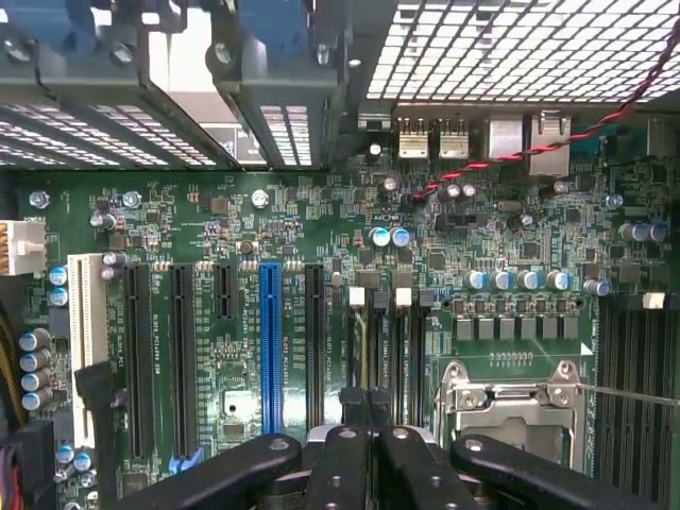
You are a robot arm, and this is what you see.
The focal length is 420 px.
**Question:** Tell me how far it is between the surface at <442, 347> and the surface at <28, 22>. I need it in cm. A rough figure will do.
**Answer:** 19

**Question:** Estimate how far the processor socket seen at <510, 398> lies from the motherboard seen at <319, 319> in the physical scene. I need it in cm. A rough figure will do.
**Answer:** 10

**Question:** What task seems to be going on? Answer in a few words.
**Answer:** working on a computer's insides

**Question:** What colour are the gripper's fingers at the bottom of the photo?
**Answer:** black

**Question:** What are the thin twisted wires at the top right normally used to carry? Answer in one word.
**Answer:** electricity

